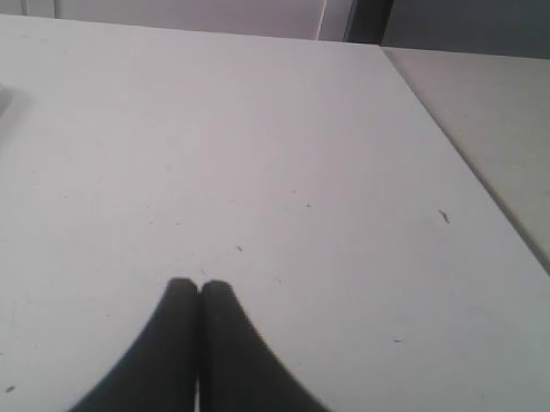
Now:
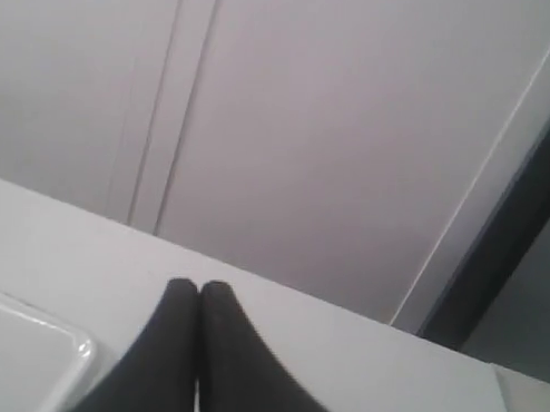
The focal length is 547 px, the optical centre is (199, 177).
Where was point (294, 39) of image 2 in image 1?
out of view
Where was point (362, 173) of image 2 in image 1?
out of view
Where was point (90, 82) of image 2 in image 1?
out of view
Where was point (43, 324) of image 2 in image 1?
out of view
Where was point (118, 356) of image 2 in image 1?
[27, 92]
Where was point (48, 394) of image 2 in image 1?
out of view
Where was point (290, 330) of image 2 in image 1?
[191, 52]
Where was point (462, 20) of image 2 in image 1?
out of view
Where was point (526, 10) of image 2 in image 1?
out of view
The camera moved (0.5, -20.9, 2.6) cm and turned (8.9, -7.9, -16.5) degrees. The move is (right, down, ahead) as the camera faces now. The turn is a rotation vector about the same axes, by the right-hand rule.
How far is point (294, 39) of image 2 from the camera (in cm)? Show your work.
In image 1: out of view, so can't triangulate
Depth by eye ≈ 102.2 cm
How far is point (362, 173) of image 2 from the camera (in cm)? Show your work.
In image 1: out of view, so can't triangulate
Depth by eye ≈ 108.9 cm
